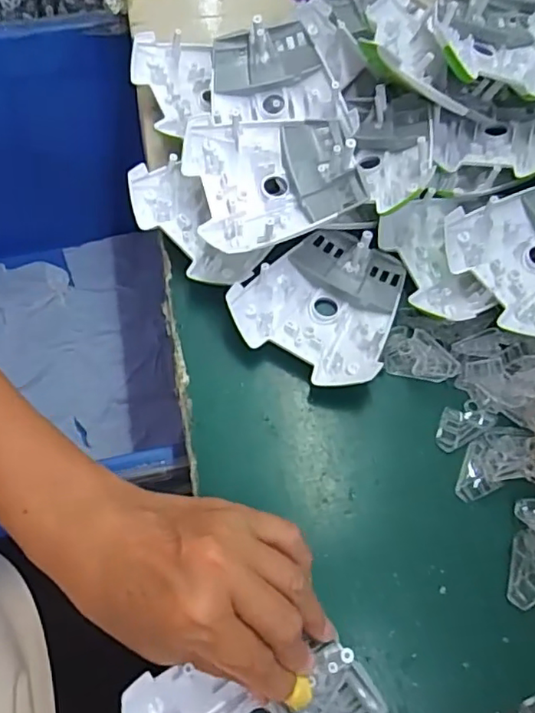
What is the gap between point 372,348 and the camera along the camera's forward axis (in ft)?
1.16

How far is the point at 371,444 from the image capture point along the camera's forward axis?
34.9cm

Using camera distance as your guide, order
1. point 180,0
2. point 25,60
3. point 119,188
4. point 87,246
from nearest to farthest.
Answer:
point 180,0 → point 25,60 → point 119,188 → point 87,246

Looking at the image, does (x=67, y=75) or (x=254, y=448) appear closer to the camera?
(x=254, y=448)

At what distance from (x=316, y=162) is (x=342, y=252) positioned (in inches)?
2.48

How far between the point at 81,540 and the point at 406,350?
0.715 ft

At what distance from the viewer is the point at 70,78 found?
61.8cm

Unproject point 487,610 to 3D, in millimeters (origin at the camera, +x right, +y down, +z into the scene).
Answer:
(120, 138, 311)

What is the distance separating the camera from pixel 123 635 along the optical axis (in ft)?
0.83

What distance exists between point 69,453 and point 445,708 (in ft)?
0.76

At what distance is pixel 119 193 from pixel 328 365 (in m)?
0.55

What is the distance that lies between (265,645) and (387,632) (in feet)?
0.28

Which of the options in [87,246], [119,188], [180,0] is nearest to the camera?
[180,0]

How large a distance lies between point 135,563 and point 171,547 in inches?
0.68

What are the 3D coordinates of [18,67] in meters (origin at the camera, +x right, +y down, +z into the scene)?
(-0.259, -0.301, 0.594)

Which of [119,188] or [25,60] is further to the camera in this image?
[119,188]

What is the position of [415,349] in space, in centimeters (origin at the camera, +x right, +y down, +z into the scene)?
(9.3, -0.5, 35.9)

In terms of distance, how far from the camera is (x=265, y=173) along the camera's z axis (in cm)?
37.9

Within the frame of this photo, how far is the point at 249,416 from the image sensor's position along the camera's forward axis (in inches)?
13.93

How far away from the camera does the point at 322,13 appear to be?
1.436 ft

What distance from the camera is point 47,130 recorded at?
68.0 centimetres

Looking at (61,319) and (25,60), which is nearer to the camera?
(25,60)

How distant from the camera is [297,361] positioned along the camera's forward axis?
1.182ft
